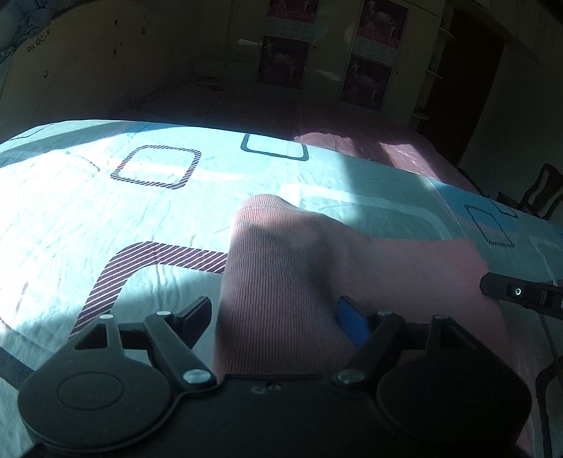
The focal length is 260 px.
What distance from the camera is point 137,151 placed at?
1.092 ft

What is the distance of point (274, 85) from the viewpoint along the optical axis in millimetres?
2024

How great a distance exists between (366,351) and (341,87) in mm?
2436

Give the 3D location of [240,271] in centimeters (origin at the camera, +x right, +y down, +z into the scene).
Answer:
(-2.2, 2.0, 16.4)

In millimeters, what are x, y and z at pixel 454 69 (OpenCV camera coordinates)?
(2045, -1945, 1979)

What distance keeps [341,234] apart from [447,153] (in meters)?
3.478

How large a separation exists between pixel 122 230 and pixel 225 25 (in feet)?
7.561

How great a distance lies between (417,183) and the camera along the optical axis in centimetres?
41.1

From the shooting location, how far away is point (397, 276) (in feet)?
0.651

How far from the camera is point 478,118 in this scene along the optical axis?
233.1cm

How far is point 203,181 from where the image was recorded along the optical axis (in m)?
0.304

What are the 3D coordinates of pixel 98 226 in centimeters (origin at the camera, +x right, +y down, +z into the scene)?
(-17.9, -1.3, 22.0)

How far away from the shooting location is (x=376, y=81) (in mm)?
1920

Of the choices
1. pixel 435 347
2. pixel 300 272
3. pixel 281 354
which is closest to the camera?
pixel 435 347

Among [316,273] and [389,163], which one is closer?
[316,273]

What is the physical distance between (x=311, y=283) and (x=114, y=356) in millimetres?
124

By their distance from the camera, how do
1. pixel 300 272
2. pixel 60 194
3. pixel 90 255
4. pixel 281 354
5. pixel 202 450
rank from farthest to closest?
pixel 60 194
pixel 90 255
pixel 300 272
pixel 281 354
pixel 202 450

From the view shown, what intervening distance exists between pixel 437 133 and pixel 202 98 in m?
2.714

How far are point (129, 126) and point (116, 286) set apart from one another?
35.2 cm

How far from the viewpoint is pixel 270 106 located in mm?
1546

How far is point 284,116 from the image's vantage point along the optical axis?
1.402 metres

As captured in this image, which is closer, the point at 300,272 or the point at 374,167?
the point at 300,272

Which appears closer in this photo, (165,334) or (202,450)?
(202,450)
